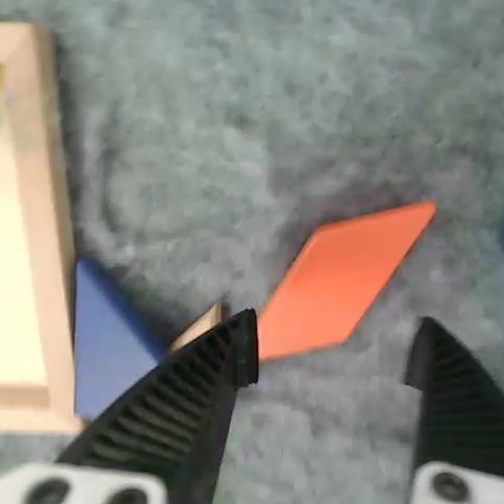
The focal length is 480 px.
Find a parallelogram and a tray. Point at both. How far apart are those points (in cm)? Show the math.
Parallelogram: at (347, 275), depth ≈ 14.4 cm
Tray: at (55, 210), depth ≈ 13.6 cm
Difference in the image plane ≈ 8.6 cm
Depth difference = 14.4 - 13.6 = 0.8 cm
Total distance = sqrt(difference in the image plane^2 + depth difference^2) = sqrt(8.6^2 + 0.8^2) = 8.6 cm
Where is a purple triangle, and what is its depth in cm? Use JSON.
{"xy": [107, 340], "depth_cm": 14.7}
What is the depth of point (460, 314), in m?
0.15
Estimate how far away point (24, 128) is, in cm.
13.0
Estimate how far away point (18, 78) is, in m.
0.12
